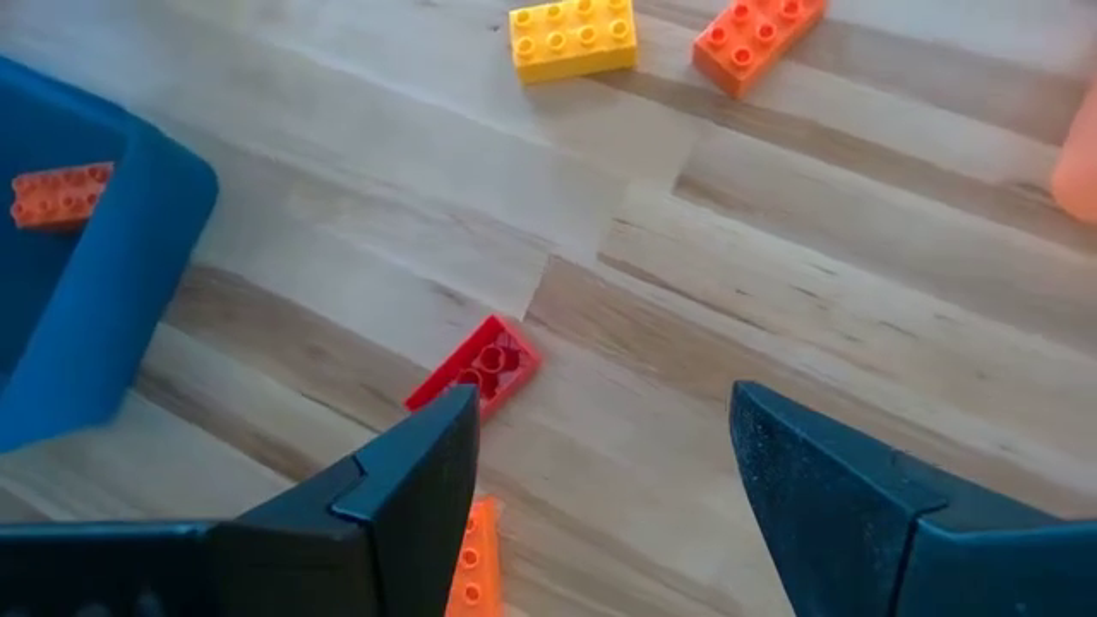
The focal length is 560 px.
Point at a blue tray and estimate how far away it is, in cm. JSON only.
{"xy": [89, 281], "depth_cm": 27.3}
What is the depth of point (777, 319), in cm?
27.4
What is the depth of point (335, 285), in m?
0.313
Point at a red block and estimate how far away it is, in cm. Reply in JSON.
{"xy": [492, 362], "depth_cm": 27.7}
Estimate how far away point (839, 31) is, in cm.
28.6
